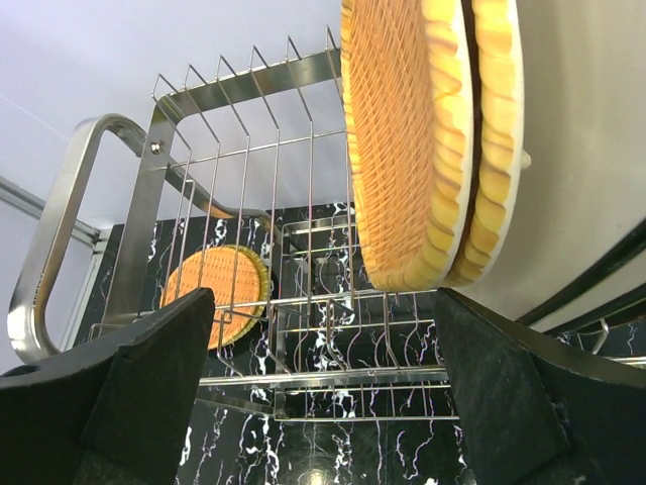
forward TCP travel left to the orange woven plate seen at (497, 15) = 24 mm
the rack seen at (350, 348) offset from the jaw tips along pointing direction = 178 mm
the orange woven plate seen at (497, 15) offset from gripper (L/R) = right 44 mm
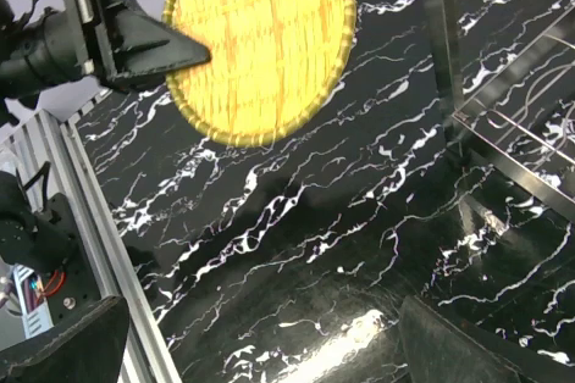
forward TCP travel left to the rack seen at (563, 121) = 276 mm
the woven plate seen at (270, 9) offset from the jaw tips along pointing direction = 297 mm
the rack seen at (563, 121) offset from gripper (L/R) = right 267 mm
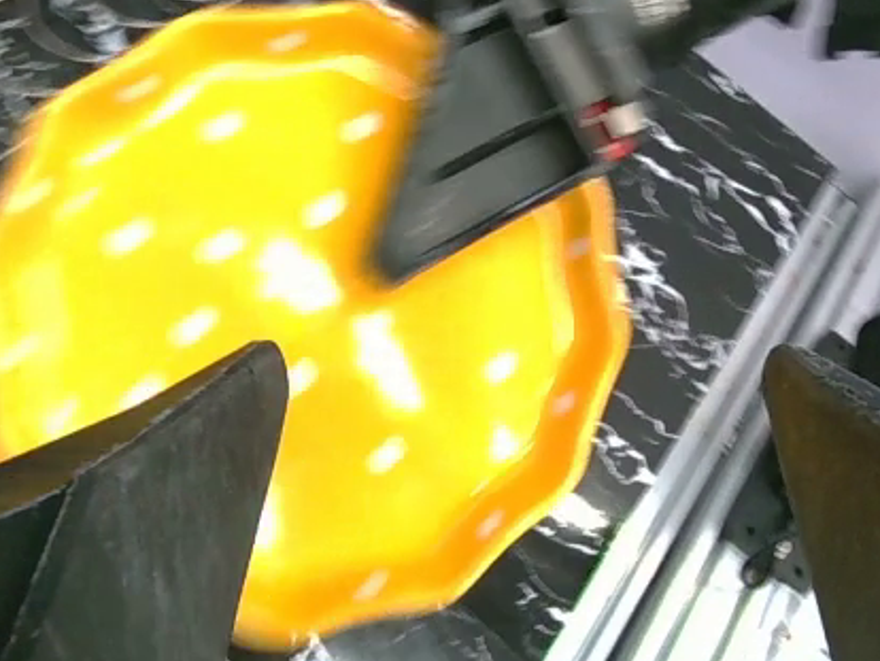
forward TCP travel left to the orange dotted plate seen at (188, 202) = 99 mm
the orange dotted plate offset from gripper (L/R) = left 110 mm
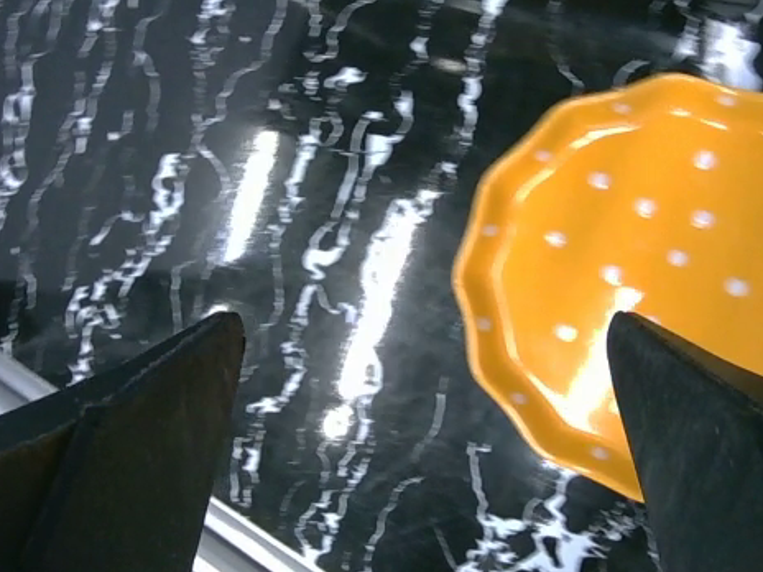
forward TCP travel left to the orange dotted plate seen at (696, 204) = 126 mm
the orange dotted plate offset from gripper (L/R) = right 127 mm
